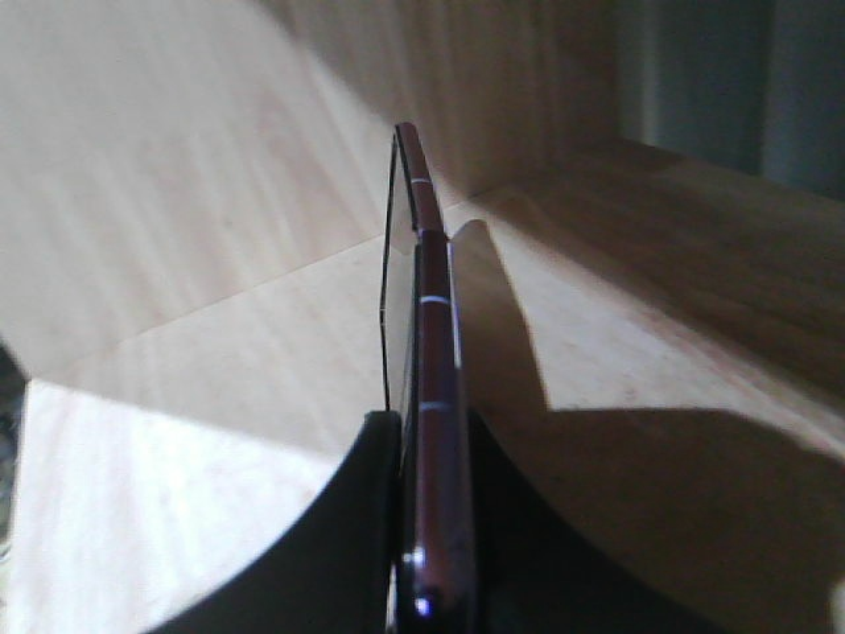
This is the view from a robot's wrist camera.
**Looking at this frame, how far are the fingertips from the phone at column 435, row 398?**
I'd put it at 1.3 in.

